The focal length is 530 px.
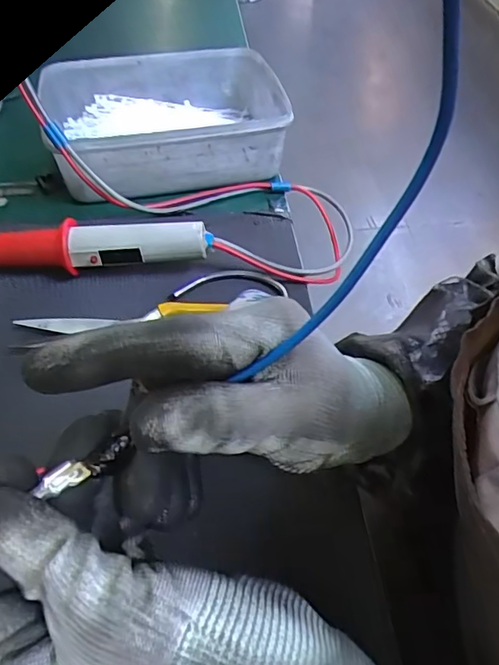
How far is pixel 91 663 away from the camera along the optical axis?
0.151 metres

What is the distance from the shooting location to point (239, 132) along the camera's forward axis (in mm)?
467

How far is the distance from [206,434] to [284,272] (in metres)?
0.259

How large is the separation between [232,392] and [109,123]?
18.07 inches

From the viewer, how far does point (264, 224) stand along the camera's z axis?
0.482 metres

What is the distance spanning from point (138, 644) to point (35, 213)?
42.5cm

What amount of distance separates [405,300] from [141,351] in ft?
4.311

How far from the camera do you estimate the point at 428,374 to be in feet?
0.864

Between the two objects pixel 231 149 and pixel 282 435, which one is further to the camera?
pixel 231 149

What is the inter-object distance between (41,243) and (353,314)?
1011 mm

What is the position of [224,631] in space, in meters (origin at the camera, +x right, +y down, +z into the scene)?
(-0.007, 0.088, 0.155)

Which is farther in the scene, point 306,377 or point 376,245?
point 306,377

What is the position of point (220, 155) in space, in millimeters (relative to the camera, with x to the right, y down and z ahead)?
(-27, -162, 484)

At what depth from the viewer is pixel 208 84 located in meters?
0.585

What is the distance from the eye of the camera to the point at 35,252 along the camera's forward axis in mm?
407

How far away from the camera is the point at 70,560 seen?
0.169 meters

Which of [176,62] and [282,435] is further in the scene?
[176,62]

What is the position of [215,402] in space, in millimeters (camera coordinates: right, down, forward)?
(-13, 26, 197)

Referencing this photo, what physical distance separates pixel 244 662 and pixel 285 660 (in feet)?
0.042

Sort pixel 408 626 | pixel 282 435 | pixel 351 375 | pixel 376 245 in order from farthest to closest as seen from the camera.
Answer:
pixel 408 626
pixel 351 375
pixel 282 435
pixel 376 245

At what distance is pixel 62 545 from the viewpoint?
6.77 inches

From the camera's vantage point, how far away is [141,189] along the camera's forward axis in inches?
19.33

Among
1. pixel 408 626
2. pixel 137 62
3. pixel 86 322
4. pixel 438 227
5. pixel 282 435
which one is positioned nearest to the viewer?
pixel 282 435
